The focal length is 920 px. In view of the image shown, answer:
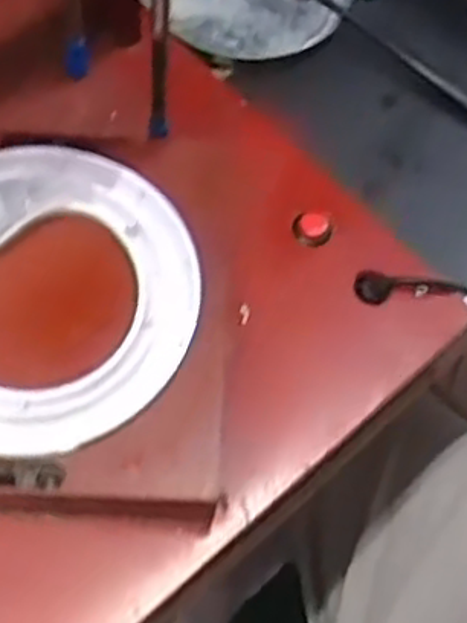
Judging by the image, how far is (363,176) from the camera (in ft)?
1.69

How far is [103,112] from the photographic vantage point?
1.498 feet

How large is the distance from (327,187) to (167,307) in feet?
0.39

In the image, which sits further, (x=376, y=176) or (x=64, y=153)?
(x=376, y=176)

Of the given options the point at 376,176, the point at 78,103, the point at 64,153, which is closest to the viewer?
the point at 64,153

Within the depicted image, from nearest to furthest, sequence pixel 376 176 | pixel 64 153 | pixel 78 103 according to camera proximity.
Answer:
pixel 64 153 → pixel 78 103 → pixel 376 176

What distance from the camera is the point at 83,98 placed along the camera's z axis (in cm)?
45.9

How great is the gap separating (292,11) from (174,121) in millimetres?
172

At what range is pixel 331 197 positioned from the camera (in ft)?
1.46

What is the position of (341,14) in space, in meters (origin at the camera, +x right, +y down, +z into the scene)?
(0.063, -0.175, 0.533)

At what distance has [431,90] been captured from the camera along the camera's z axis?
0.53 meters

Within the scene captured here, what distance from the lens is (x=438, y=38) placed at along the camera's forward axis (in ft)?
1.76

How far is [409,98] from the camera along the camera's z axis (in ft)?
1.73

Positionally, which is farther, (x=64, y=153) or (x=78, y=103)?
(x=78, y=103)

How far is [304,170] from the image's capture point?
451 mm

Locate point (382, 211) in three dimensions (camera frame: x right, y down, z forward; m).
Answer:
(0.081, -0.055, 0.502)

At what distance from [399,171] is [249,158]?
4.69 inches

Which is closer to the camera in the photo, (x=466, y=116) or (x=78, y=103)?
(x=78, y=103)

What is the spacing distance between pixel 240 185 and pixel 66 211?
0.293 ft

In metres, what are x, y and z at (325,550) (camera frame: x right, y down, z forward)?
(0.064, 0.164, 0.654)

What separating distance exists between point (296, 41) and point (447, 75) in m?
0.09

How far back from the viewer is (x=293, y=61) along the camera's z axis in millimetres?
528

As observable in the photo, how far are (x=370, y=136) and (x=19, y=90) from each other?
197 mm
